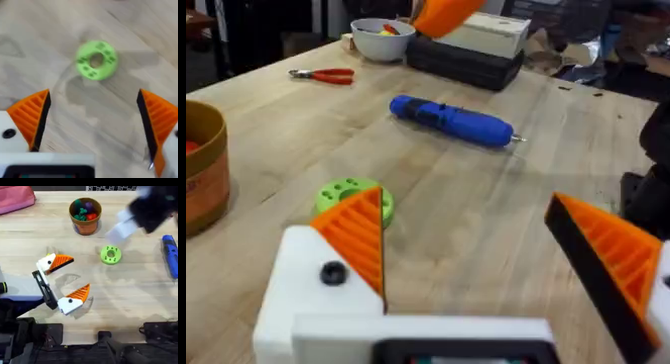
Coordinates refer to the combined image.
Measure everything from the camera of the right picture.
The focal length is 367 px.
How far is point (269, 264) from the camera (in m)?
0.362
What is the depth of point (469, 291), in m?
0.355
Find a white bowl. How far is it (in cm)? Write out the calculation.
Pixel: (381, 37)
Endpoints: (353, 40), (409, 40)
Apparent span = 409 - 353 = 56 px
Physical span ≈ 12.7 cm
Depth = focal length * physical span / apparent span = 367 * 12.7 / 56 = 83.2 cm
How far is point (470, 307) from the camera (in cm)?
34.0
